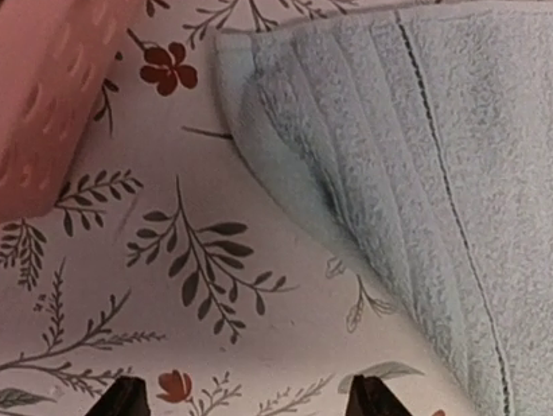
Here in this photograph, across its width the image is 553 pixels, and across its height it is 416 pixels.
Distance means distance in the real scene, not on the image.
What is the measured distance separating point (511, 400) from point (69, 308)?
0.170m

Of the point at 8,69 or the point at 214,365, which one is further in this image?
the point at 214,365

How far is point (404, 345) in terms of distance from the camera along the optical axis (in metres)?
0.153

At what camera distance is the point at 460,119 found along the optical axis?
6.14 inches

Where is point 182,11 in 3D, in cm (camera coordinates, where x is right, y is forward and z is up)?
(-3.1, 14.2, 6.6)

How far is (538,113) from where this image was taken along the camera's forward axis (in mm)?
162

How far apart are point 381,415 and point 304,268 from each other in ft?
0.237

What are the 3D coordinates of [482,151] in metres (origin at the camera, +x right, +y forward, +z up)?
(0.076, 0.157, 0.020)

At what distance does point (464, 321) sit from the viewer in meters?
0.156

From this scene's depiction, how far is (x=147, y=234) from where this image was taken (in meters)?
0.140

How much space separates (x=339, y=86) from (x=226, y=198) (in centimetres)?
5.3

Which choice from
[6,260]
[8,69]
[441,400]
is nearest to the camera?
[8,69]

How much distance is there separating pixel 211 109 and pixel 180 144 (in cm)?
1.5

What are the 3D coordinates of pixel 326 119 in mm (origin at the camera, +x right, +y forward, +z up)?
(17, 149, 29)

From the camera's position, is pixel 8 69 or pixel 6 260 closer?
pixel 8 69

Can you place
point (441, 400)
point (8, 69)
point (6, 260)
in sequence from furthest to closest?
1. point (441, 400)
2. point (6, 260)
3. point (8, 69)

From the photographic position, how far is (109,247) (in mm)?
138

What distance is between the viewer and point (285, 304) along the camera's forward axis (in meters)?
0.147

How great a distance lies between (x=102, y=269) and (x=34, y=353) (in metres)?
0.039

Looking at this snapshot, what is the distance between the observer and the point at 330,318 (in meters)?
0.149

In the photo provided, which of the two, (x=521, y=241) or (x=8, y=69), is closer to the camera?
(x=8, y=69)

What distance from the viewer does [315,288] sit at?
0.486ft

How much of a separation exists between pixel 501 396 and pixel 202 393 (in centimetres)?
11.6
